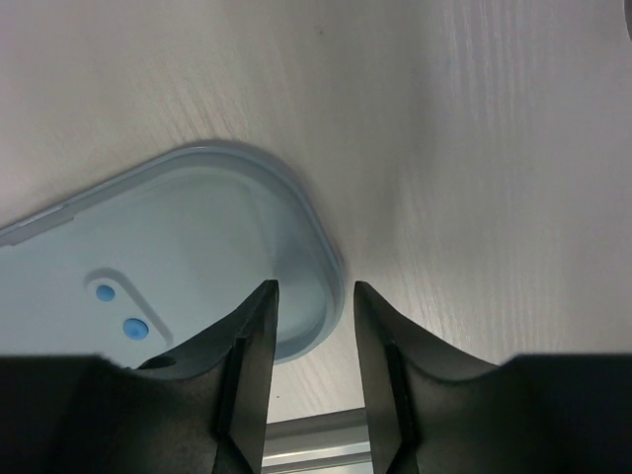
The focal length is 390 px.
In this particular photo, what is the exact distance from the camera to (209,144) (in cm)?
13.3

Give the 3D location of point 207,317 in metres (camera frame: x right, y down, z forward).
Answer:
(-0.049, 0.033, 0.170)

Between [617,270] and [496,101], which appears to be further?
[617,270]

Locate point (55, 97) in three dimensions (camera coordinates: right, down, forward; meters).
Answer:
(-0.088, -0.048, 0.127)

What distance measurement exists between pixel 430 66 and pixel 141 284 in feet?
0.452

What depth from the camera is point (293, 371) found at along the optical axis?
186mm

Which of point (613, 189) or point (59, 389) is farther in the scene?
point (613, 189)

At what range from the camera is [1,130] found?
133mm

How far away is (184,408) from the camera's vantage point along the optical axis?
0.163 ft

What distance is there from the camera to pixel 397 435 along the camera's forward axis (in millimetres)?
71

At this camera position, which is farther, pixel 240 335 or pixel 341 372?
pixel 341 372

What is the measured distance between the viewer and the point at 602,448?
0.098 feet

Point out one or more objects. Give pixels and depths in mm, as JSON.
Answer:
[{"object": "flat pale-blue lid", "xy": [178, 257], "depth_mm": 155}]

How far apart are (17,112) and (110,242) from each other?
0.053m

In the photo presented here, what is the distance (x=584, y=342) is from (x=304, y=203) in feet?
0.455

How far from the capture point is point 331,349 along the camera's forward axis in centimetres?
17.8

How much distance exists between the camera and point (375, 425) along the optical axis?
9.8 cm

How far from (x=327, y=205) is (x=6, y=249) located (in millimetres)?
133
